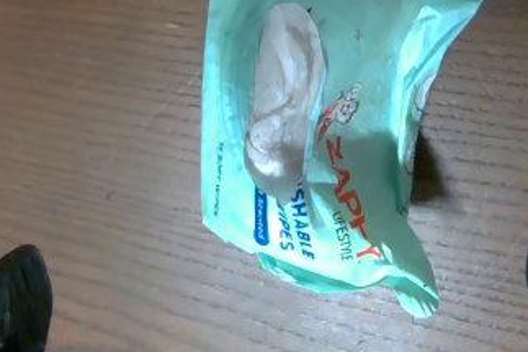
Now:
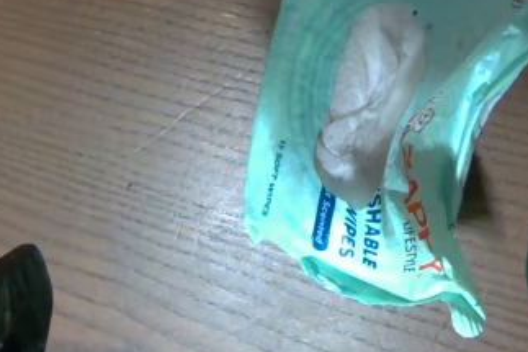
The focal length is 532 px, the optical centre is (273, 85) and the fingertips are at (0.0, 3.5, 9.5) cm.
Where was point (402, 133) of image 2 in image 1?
[318, 127]
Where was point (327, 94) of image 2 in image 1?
[249, 95]
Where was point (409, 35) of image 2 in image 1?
[314, 30]
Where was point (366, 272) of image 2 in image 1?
[309, 263]
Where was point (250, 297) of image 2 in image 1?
[232, 291]
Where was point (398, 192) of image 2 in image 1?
[324, 184]
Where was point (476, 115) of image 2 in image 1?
[408, 98]
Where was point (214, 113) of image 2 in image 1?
[174, 120]
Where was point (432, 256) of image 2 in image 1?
[368, 242]
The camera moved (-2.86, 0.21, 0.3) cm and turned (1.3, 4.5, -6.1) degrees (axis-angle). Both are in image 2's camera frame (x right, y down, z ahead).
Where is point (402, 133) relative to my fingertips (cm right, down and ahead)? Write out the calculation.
Match in image 1: (318, 127)
Lens distortion: small
Without the rotation = (318, 127) rotated by (-1.3, -4.5, 6.1) degrees = (271, 141)
Shift in x = 271 − 402 = -131 px
Pixels from centre = 271 − 273 = -2 px
Depth = (focal length × move right − pixels from centre × move ahead) / shift = (532 × (-2.86) − (-2) × 0.3) / (-131) = (-1521.52 − (-0.6)) / (-131) = -1520.92 / (-131) = 11.6 cm
Right of the camera = (x − centre x) × depth / focal length = (402 − 273) × 11.6 / 532 = 2.8 cm
Down from the camera = (y − centre y) × depth / focal length = (133 − 85) × 11.6 / 532 = 1.0 cm
Offset = (right, down, depth) − fingertips = (2.8, 1.0, 11.6) − (0.0, 3.5, 9.5) = (2.8, -2.5, 2.1) cm
Between the fingers? no
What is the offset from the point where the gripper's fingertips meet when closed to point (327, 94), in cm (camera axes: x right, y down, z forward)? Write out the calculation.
Match in image 1: (249, 95)
Lens distortion: small
Without the rotation = (249, 95) rotated by (-1.3, -4.5, 6.1) degrees = (205, 102)
Shift in x = 205 − 327 = -122 px
Pixels from centre = 205 − 273 = -68 px
Depth = (focal length × move right − pixels from centre × move ahead) / shift = (532 × (-2.86) − (-68) × 0.3) / (-122) = (-1521.52 − (-20.4)) / (-122) = -1501.12 / (-122) = 12.3 cm
Right of the camera = (x − centre x) × depth / focal length = (327 − 273) × 12.3 / 532 = 1.2 cm
Down from the camera = (y − centre y) × depth / focal length = (94 − 85) × 12.3 / 532 = 0.2 cm
Offset = (right, down, depth) − fingertips = (1.2, 0.2, 12.3) − (0.0, 3.5, 9.5) = (1.2, -3.3, 2.8) cm
Between the fingers? no
